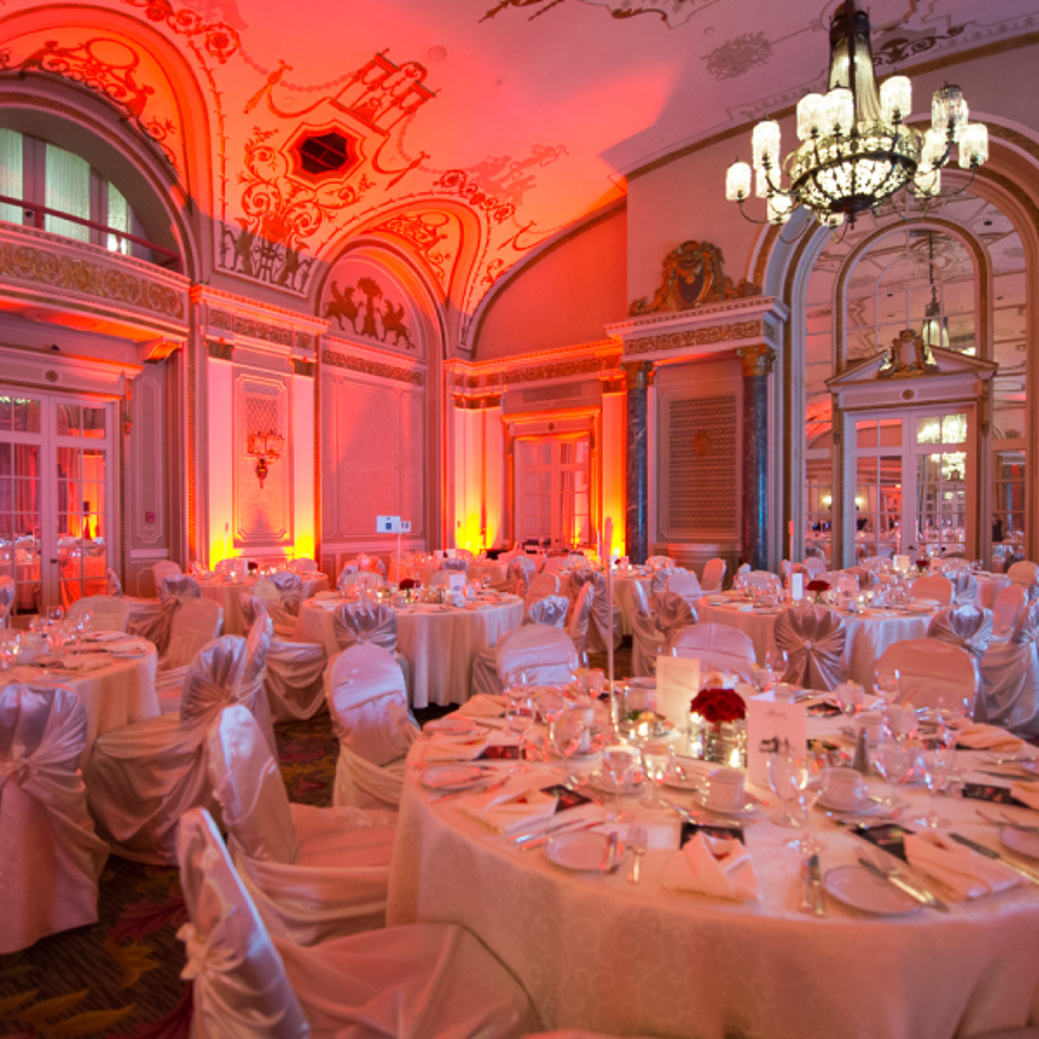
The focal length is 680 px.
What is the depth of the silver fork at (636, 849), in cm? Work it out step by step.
Edges: (639, 824), (632, 883)
Physical size across the view ~ 11.7 cm
Size in pixels = sqrt((639 - 632)**2 + (883 - 824)**2) = 59 px
Distance from the camera = focal length * physical size / size in pixels = 680 * 11.7 / 59 = 134.8 cm
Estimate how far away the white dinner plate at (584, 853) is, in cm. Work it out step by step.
Edges: (544, 848), (624, 851)
Physical size across the view ~ 15.6 cm
Size in pixels = sqrt((624 - 544)**2 + (851 - 848)**2) = 80 px
Distance from the camera = focal length * physical size / size in pixels = 680 * 15.6 / 80 = 132.6 cm
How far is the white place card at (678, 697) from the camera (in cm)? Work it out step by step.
Edges: (685, 658), (679, 731)
Physical size across the view ~ 21.7 cm
Size in pixels = sqrt((685 - 679)**2 + (731 - 658)**2) = 73 px
Distance from the camera = focal length * physical size / size in pixels = 680 * 21.7 / 73 = 202.1 cm
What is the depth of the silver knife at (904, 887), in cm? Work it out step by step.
Edges: (863, 858), (946, 911)
Physical size across the view ~ 17.2 cm
Size in pixels = sqrt((946 - 863)**2 + (911 - 858)**2) = 98 px
Distance from the camera = focal length * physical size / size in pixels = 680 * 17.2 / 98 = 119.3 cm
